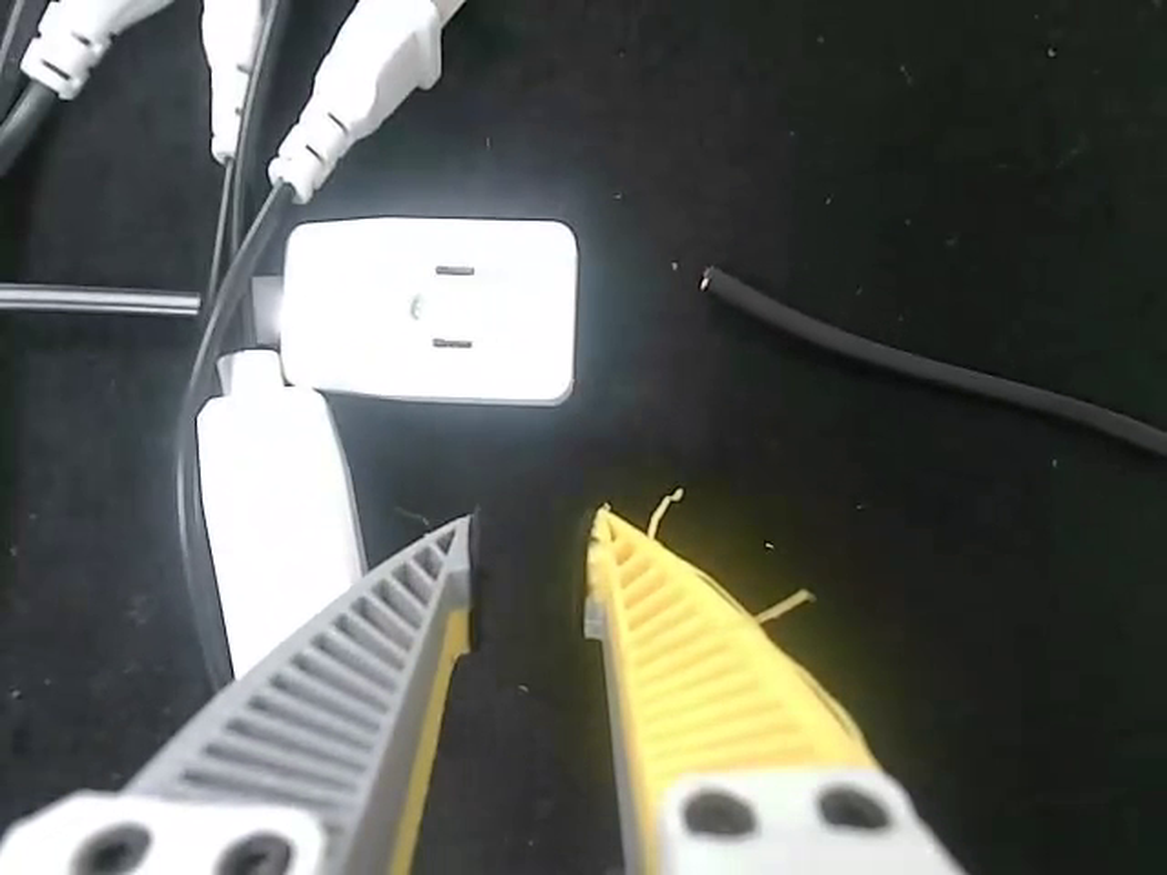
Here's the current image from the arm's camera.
**If you faced the camera, which of your ears, left or right, would be nearer to the long white casing?**
Right

**Treating the picture as a map oriented with south at the top, which is further south: the white outlet socket or the long white casing?**
The white outlet socket

